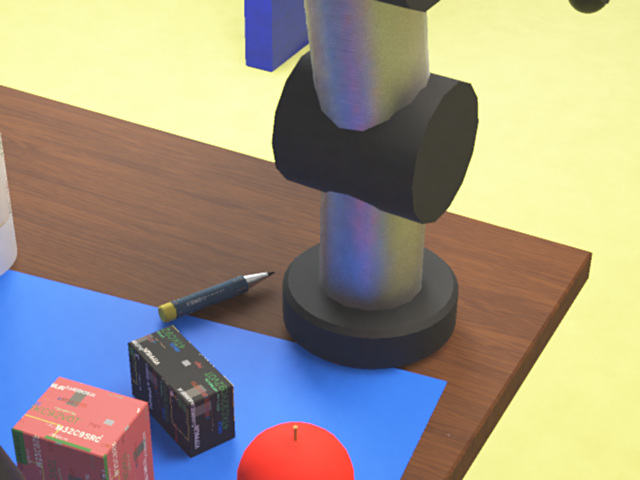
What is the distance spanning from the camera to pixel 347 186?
2.809ft

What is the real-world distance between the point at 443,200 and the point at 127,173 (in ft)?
1.203

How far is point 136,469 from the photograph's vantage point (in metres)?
0.764

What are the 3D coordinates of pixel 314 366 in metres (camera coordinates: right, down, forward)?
(-0.004, 0.090, 0.919)

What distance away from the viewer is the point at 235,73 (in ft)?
9.448

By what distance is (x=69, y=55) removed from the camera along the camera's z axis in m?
2.947

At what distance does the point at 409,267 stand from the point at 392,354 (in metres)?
0.062

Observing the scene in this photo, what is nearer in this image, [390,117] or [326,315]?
[390,117]

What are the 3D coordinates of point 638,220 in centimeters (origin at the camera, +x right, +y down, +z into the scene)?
(59.0, -3.6, 239.3)

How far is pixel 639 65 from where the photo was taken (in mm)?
2935

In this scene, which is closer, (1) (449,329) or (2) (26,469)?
(2) (26,469)

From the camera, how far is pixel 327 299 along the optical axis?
927 mm

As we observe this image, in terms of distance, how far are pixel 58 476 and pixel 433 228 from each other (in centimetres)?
43.5

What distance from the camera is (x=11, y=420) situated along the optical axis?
0.869 meters

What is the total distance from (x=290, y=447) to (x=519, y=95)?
2144 millimetres

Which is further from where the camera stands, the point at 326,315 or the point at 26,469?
the point at 326,315

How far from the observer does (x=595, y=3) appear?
1.181m

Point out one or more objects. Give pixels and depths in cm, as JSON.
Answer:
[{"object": "marker", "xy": [209, 296], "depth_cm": 96.9}]
